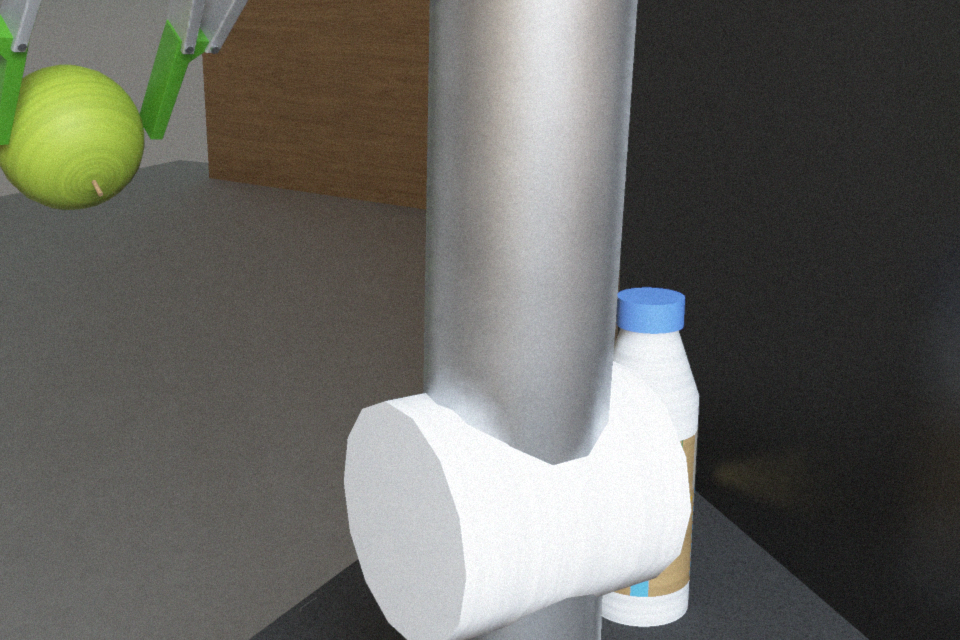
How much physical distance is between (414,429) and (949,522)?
28.5 cm

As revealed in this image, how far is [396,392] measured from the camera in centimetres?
323.1

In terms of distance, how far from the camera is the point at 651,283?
764 millimetres

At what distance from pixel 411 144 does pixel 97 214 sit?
138.5 centimetres

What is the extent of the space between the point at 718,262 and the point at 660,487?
0.36 metres

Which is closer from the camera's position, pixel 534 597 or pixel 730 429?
pixel 534 597

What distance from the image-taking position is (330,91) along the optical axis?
18.783 feet

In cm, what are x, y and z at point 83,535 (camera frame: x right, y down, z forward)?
(-76.4, 41.5, 243.1)

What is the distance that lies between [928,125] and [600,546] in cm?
26.4

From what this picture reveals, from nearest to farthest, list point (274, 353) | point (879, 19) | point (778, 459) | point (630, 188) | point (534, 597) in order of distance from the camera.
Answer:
point (534, 597) → point (879, 19) → point (778, 459) → point (630, 188) → point (274, 353)

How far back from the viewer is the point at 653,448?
13.31 inches

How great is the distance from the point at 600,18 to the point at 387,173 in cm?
539.7

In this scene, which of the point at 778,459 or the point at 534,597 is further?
the point at 778,459

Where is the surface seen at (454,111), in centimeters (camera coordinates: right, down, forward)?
(-0.6, -5.0, 30.1)

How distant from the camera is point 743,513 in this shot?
0.68 m

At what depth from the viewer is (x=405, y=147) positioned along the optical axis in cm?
554.4

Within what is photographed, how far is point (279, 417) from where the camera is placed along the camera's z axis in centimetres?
305.4

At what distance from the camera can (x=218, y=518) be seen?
8.221 feet

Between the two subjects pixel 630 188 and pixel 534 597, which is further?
pixel 630 188

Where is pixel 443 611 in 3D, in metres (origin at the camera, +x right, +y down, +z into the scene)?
(-0.009, 0.074, 0.319)

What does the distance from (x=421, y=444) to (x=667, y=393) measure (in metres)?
0.26

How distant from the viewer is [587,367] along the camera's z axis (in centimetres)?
31.9

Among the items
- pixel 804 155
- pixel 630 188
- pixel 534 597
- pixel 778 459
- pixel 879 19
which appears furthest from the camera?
pixel 630 188
